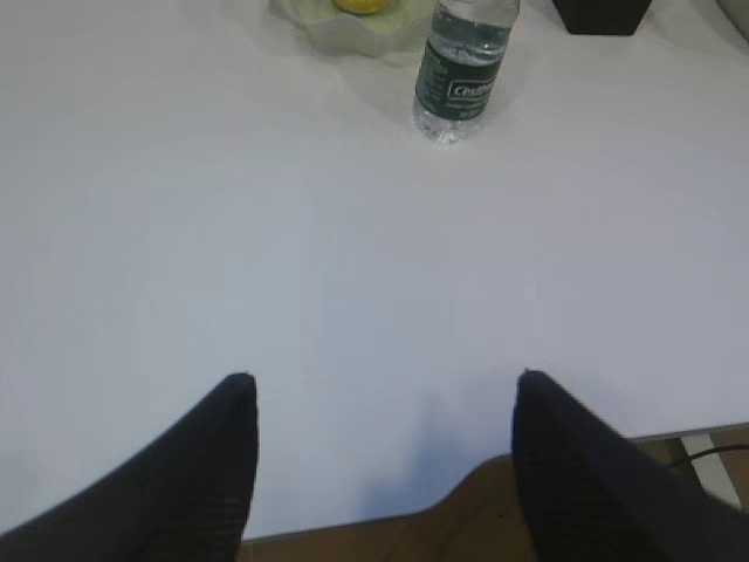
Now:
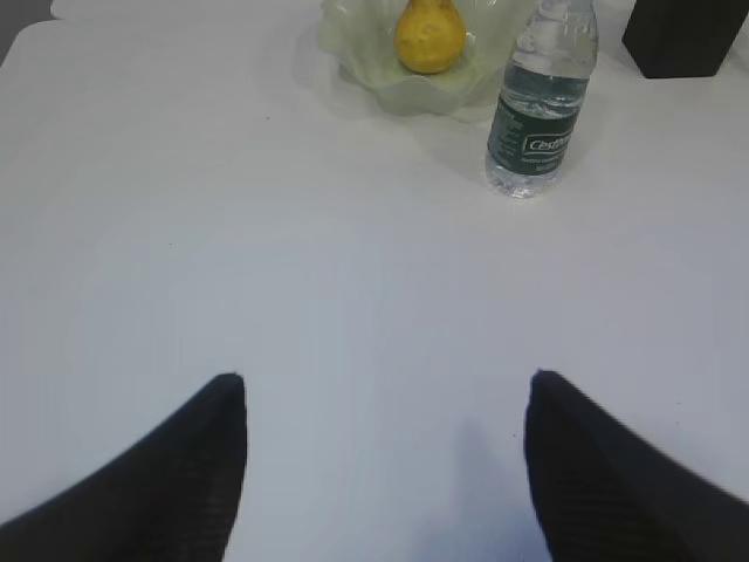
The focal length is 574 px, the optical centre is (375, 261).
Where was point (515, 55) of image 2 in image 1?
[442, 0]
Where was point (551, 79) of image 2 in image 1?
[476, 25]
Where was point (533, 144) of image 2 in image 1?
[457, 90]
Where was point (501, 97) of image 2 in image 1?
[429, 42]
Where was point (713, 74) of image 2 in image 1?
[631, 33]
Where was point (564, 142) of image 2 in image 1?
[487, 89]
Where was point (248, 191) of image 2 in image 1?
[173, 124]
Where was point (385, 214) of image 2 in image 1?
[313, 154]
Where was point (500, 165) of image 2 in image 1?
[427, 110]
